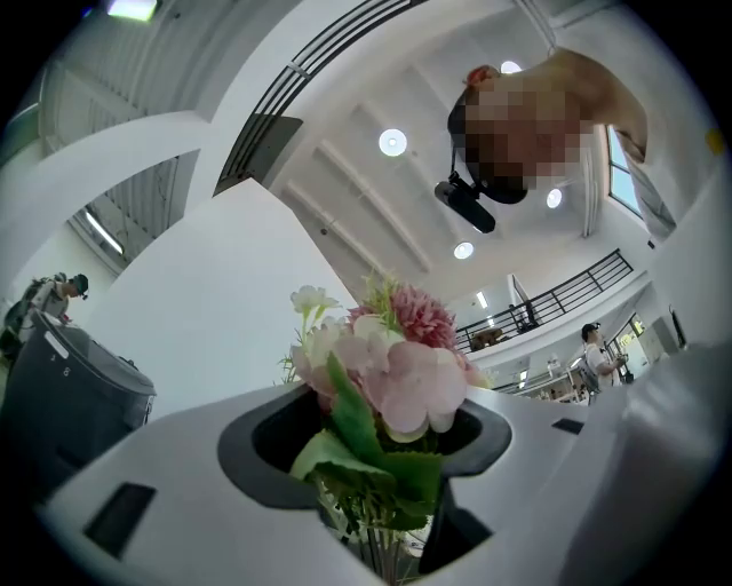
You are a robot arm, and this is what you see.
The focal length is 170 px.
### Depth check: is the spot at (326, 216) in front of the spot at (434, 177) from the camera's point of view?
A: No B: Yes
A

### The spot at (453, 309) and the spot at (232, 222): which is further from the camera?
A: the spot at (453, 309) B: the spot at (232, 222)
A

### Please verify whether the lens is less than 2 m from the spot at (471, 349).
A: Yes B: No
B

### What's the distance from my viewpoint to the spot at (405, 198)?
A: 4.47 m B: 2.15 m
A

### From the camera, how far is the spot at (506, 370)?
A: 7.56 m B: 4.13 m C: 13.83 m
B

